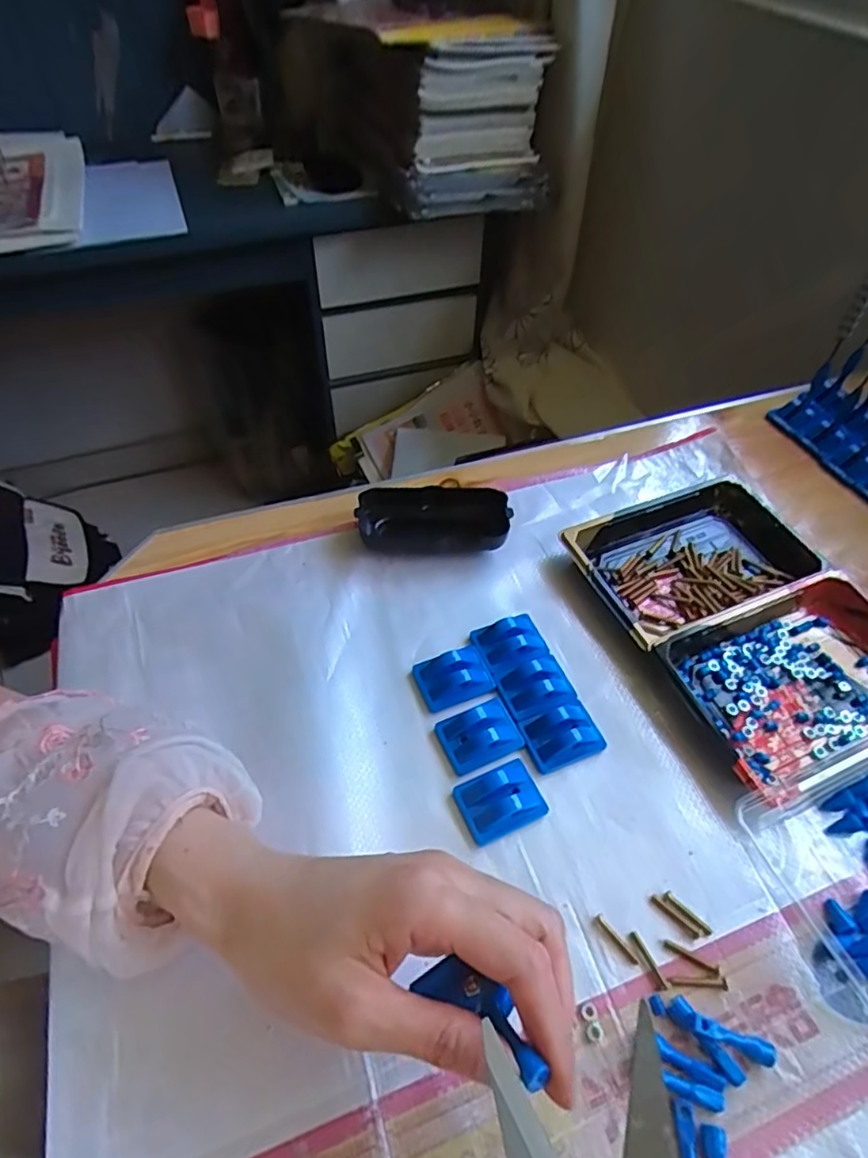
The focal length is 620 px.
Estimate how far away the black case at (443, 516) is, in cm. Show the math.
Endpoints: (355, 517), (512, 517)
Actual span ≈ 11.6 cm
Span in pixels = 512 − 355 = 157 px
Depth = focal length × actual span / span in pixels = 620 × 11.6 / 157 = 45.8 cm
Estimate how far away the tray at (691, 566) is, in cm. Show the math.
Endpoints: (561, 532), (822, 569)
Actual span ≈ 19.0 cm
Span in pixels = √((822 − 561)² + (569 − 532)²) = 264 px
Depth = focal length × actual span / span in pixels = 620 × 19.0 / 264 = 44.6 cm
